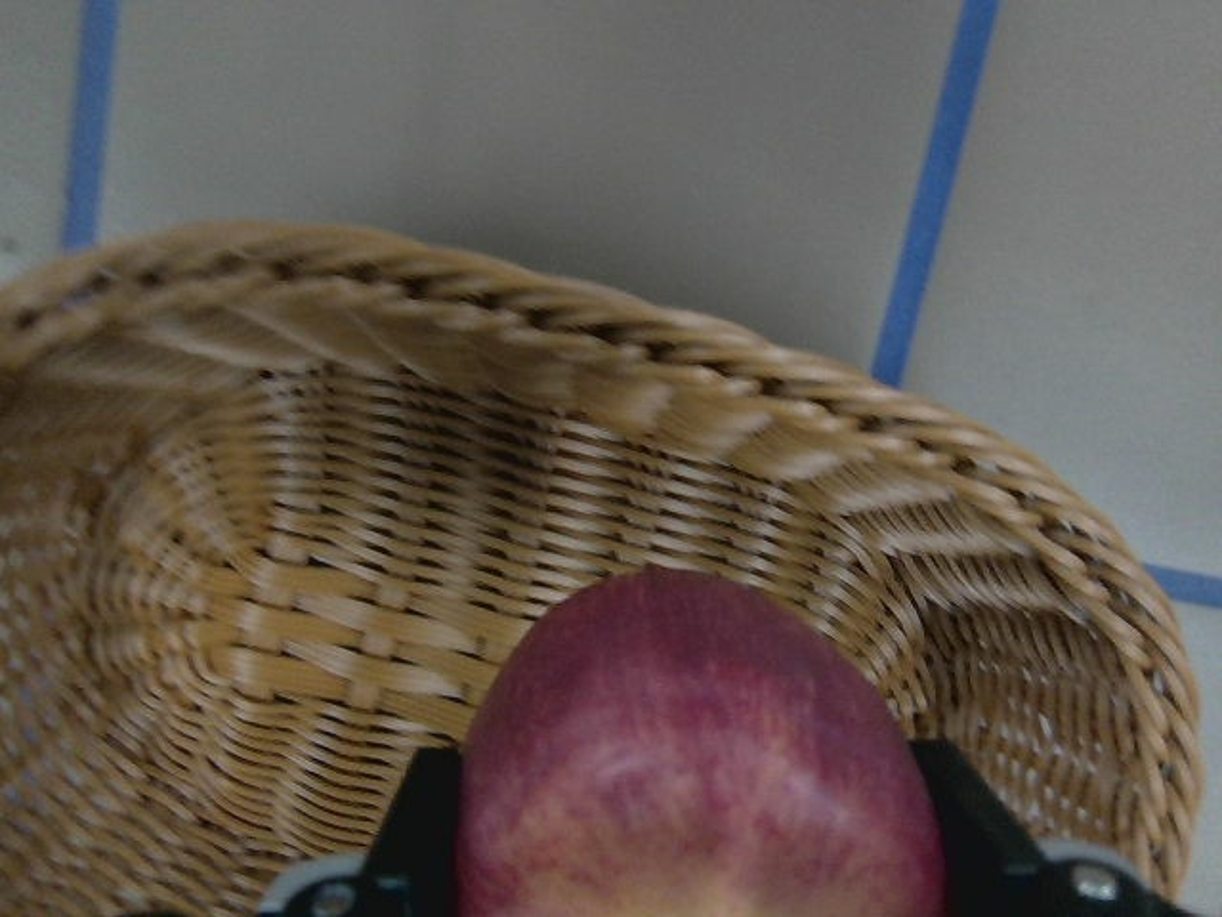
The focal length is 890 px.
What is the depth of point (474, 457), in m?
0.253
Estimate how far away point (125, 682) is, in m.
0.269
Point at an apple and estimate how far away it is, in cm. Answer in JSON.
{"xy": [680, 755], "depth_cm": 12.7}
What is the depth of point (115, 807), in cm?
26.9
